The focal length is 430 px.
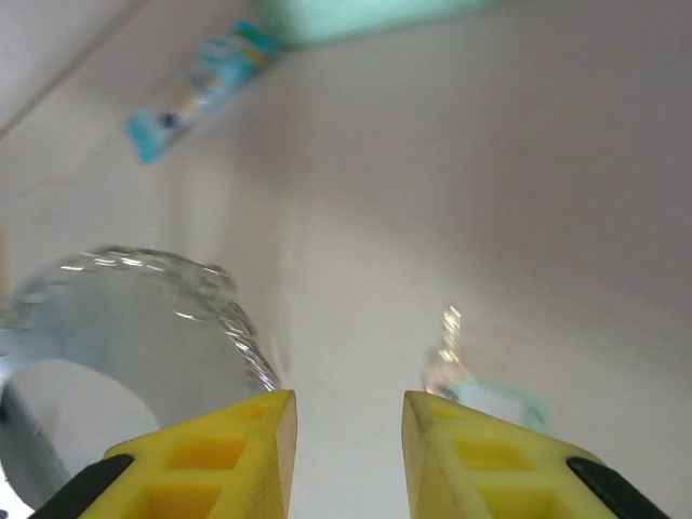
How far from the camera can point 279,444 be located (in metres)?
0.075

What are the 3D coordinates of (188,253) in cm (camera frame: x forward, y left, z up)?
(33.9, 12.4, 0.5)

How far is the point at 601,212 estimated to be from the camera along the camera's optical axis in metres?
0.246

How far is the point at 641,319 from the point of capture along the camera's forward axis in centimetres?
21.4

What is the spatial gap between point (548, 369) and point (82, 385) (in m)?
0.315

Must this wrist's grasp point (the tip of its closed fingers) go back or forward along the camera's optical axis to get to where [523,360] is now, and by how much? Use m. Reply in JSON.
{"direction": "forward", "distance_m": 0.129}

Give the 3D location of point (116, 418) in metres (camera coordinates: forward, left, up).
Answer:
(0.288, 0.156, -0.109)

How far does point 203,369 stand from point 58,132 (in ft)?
1.316

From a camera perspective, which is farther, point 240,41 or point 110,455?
point 240,41

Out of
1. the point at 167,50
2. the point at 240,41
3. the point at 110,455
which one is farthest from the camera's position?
the point at 167,50

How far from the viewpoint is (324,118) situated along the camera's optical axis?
362 millimetres

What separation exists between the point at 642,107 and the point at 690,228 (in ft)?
0.301

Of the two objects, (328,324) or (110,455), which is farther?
(328,324)

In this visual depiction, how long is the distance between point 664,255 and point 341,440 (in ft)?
0.659

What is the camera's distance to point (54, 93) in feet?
1.847

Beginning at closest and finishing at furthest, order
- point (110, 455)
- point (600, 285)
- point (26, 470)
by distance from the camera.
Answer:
point (110, 455) < point (600, 285) < point (26, 470)

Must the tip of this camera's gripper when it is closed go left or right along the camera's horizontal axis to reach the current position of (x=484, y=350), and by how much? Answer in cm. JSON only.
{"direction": "right", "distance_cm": 7.6}

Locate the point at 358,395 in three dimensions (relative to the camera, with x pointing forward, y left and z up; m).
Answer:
(0.243, -0.008, -0.078)

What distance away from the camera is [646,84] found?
276 mm

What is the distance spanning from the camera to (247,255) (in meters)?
0.319

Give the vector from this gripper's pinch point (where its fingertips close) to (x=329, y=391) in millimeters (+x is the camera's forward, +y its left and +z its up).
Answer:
(155, 10, -44)

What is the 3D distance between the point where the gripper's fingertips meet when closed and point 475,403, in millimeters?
149

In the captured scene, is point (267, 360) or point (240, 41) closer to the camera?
point (267, 360)

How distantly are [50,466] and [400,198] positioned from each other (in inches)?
11.96

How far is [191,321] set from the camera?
311 millimetres

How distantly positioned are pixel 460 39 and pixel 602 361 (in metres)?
0.278

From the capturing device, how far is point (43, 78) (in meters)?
0.601
